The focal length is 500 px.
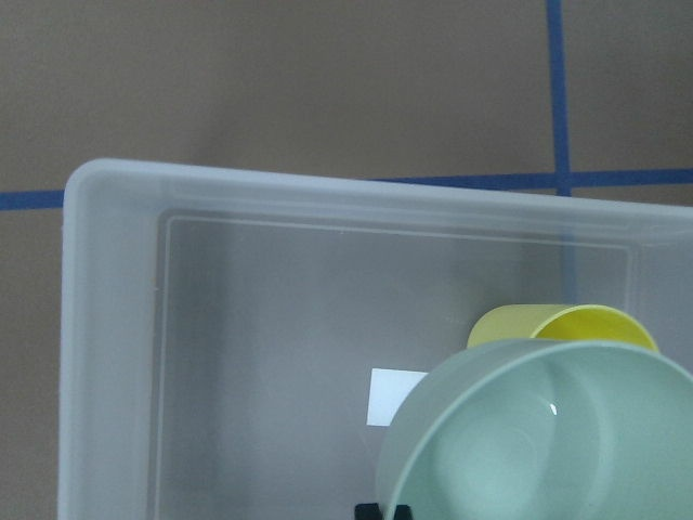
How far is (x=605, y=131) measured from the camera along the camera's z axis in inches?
12.56

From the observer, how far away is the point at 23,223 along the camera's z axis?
0.273 meters

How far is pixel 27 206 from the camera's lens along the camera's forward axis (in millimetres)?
273

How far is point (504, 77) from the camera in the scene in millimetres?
308

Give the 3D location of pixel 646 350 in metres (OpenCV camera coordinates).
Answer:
(0.102, 0.030, 0.171)

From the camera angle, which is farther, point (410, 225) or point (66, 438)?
point (410, 225)

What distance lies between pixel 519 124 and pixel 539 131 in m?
0.014

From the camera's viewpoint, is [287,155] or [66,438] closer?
[66,438]

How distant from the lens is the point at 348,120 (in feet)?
0.970

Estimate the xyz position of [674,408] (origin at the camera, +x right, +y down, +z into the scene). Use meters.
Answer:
(0.121, 0.054, 0.185)

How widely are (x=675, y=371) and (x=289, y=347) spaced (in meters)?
0.192

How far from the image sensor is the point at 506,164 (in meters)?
0.311

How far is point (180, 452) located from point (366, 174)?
0.193 m

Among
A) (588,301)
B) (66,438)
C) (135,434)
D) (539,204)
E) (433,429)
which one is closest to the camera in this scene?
(433,429)

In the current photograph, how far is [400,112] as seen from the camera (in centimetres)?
30.0

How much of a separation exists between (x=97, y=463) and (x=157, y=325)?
88 millimetres

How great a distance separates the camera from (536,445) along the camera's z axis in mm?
216

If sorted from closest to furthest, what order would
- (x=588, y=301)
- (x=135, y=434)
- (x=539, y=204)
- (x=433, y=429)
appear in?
(x=433, y=429) → (x=539, y=204) → (x=135, y=434) → (x=588, y=301)

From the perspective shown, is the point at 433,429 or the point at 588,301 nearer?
the point at 433,429

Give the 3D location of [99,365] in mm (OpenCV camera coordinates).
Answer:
(-103, 43, 209)

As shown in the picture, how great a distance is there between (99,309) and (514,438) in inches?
7.18

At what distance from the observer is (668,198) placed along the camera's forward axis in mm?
327

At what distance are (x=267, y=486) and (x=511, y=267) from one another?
198mm
